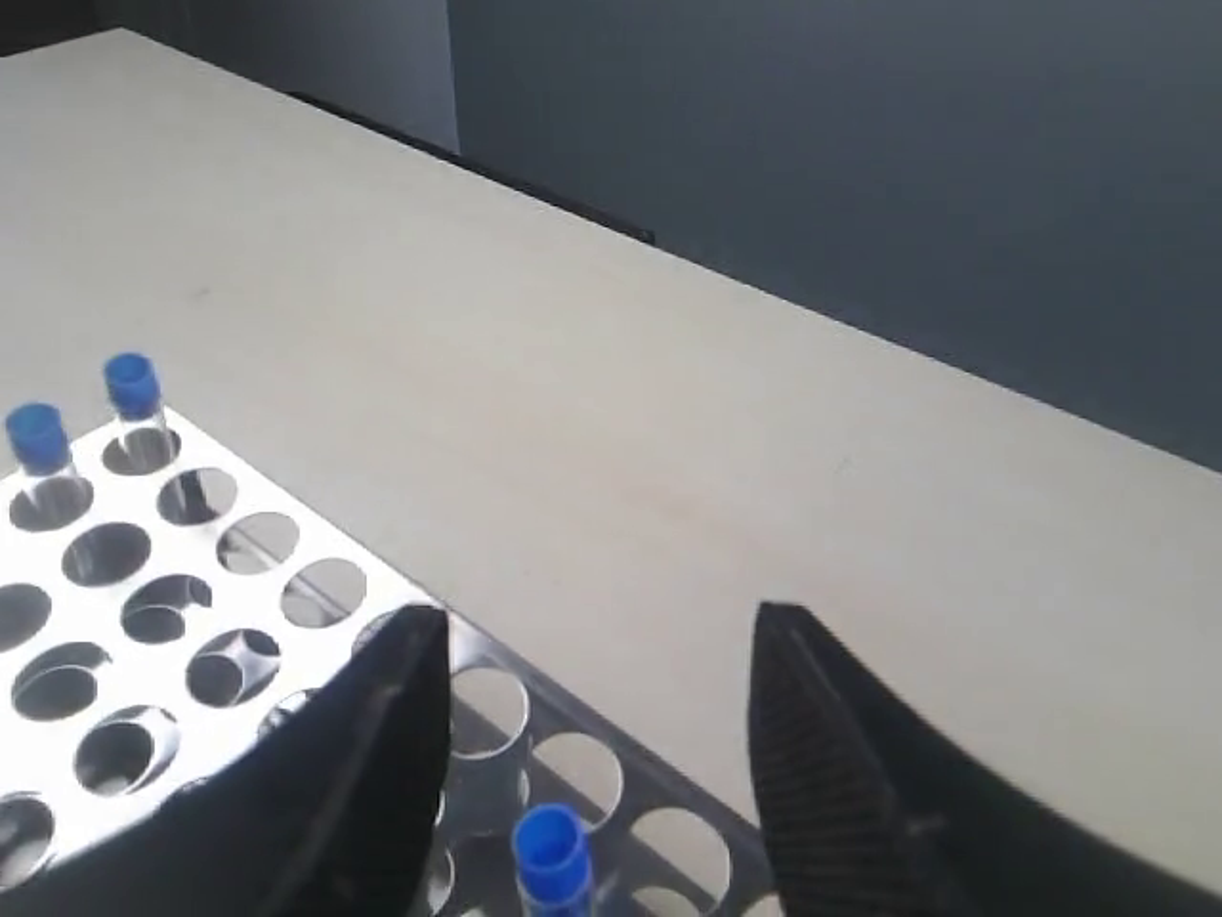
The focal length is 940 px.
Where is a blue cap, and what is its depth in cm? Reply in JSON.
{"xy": [134, 386], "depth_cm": 23.9}
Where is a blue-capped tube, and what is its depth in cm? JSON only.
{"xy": [548, 841], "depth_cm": 16.7}
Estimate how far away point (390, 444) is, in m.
0.41
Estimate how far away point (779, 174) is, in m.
0.83
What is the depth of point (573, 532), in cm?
37.4
